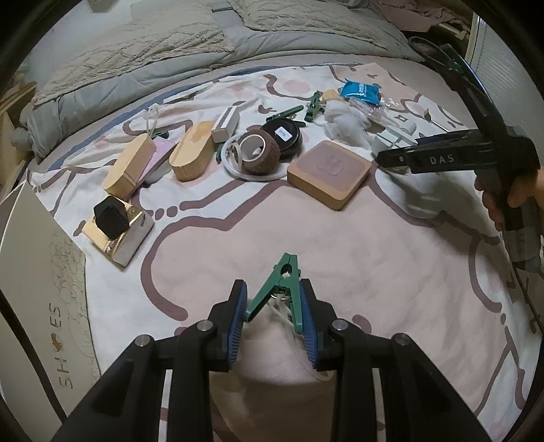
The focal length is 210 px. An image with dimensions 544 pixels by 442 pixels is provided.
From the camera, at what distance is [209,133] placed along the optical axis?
8.52 inches

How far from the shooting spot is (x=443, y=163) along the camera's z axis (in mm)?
111

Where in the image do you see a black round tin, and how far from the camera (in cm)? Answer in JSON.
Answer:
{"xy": [283, 134], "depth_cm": 20.3}

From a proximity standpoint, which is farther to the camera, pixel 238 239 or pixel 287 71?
pixel 287 71

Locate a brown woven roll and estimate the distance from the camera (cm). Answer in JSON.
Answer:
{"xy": [262, 153], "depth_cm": 17.9}

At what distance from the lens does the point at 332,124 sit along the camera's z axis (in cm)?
21.9

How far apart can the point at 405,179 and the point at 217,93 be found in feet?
1.005

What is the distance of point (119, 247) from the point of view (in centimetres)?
14.5

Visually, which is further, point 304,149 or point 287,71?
point 287,71

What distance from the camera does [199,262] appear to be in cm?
15.5

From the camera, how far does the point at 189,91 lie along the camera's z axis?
0.281 m

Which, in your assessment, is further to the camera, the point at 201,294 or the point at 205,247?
the point at 205,247

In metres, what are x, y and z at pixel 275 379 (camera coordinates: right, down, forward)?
(0.003, 0.091, 0.108)

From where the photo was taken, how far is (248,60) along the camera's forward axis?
20.30 inches

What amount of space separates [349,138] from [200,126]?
7.25 inches

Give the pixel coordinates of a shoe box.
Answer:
[37,272]

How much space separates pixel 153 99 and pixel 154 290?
37.4 centimetres

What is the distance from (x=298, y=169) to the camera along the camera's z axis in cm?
18.6

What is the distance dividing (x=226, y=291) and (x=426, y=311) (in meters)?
0.153

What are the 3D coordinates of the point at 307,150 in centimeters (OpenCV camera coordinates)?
(4.2, -9.4, 22.1)

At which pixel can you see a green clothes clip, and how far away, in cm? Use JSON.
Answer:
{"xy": [283, 288], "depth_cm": 11.3}
